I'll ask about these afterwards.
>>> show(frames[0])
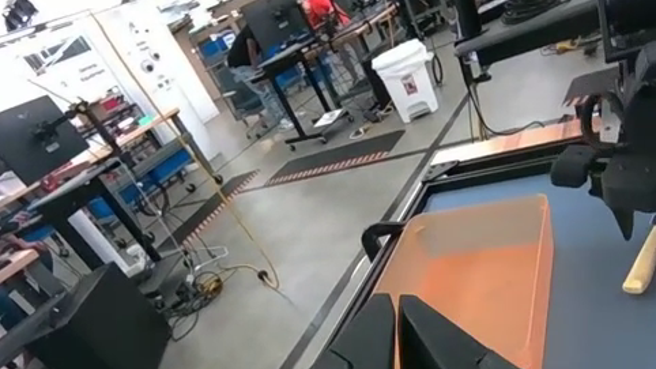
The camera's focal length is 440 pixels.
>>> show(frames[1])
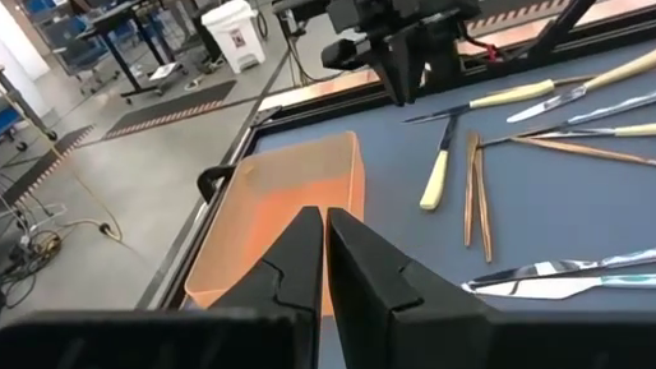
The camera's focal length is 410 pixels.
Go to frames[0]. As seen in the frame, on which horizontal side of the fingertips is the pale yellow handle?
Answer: Right.
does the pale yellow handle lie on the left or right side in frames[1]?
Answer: Right.
